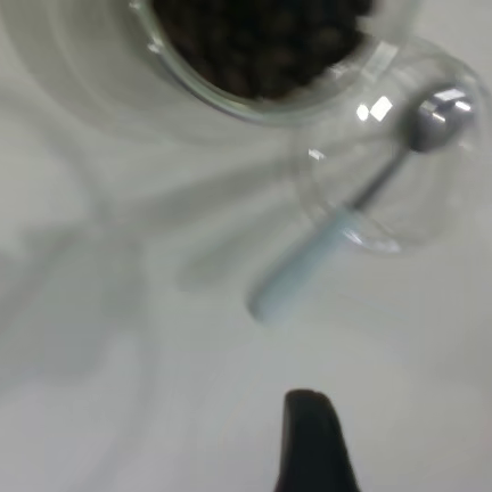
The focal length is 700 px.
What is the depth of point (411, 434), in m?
0.34
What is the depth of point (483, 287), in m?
0.34
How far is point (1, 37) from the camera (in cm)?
22.7
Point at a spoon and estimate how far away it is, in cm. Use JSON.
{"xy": [434, 120], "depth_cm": 30.7}
